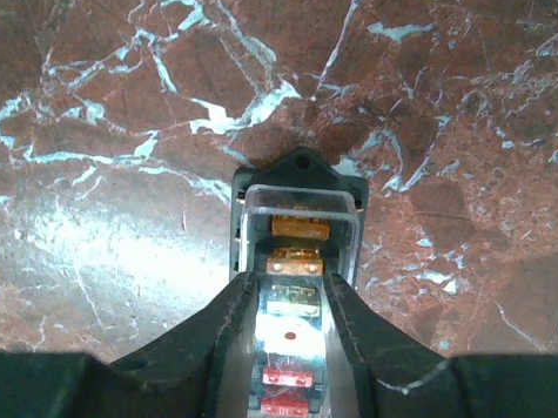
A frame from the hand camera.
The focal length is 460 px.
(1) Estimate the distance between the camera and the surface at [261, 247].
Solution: 15.6 cm
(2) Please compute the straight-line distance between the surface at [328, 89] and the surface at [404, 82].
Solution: 2.8 cm
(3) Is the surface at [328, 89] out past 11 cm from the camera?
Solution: Yes
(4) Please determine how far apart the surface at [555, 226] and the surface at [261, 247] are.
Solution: 12.1 cm
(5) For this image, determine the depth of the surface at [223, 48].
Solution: 16.5 cm
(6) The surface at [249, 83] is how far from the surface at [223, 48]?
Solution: 1.5 cm
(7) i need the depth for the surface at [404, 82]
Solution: 16.6 cm
